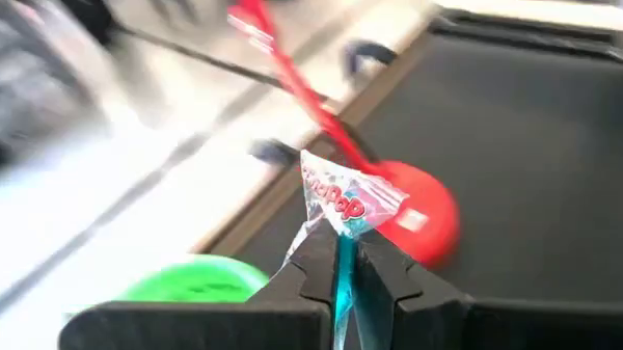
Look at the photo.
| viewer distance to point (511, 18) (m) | 0.65 |
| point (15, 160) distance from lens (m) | 2.31 |
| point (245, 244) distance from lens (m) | 0.44 |
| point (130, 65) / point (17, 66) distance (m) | 0.82 |
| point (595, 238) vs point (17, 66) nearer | point (595, 238) |
